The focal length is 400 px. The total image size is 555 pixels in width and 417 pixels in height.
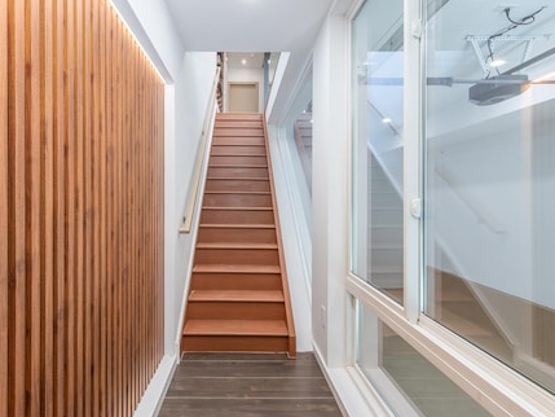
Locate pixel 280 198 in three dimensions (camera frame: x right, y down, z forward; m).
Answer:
(0.02, -0.12, 5.13)

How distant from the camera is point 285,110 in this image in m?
5.46

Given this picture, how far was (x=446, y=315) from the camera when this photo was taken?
1.61 m

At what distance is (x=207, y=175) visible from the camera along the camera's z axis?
528 centimetres

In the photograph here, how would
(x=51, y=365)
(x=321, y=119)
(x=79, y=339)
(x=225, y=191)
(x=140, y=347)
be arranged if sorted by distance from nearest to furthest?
1. (x=51, y=365)
2. (x=79, y=339)
3. (x=140, y=347)
4. (x=321, y=119)
5. (x=225, y=191)

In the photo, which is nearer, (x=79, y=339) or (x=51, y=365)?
(x=51, y=365)

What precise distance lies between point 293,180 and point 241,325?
8.15 feet

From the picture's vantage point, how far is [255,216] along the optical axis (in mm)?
4682

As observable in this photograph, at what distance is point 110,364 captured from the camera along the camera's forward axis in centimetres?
169

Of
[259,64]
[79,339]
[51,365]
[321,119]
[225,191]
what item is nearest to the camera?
[51,365]

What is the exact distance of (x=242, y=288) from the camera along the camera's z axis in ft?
12.4

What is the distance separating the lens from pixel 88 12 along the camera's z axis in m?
1.42

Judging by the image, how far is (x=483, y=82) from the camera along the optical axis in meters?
1.37

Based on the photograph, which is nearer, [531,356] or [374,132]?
[531,356]

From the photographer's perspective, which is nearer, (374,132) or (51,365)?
(51,365)

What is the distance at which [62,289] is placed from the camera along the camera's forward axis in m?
1.22

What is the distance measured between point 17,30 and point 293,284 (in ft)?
11.0

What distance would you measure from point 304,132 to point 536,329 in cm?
450

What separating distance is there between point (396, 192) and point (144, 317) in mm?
1557

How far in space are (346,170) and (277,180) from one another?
2618mm

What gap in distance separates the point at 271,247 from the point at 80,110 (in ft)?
9.58

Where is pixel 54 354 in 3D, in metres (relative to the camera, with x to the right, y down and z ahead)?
(-0.68, 0.45, 1.18)

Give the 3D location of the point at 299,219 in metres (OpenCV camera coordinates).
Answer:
(0.24, 0.13, 4.79)
